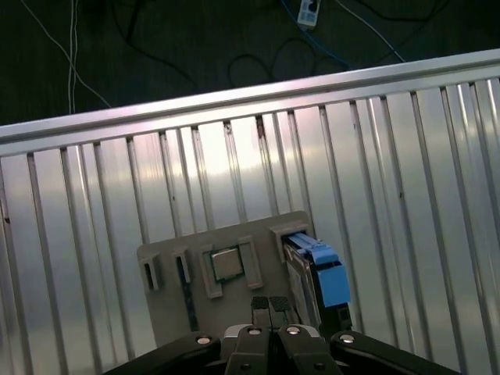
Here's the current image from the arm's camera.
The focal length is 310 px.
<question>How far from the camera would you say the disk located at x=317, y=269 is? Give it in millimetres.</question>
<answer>221 mm</answer>
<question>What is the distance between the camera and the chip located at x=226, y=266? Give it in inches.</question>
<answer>14.1 in</answer>
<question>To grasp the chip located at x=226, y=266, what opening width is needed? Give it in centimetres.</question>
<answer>3.1 cm</answer>
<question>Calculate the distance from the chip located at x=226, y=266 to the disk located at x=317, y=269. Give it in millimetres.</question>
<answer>158 mm</answer>
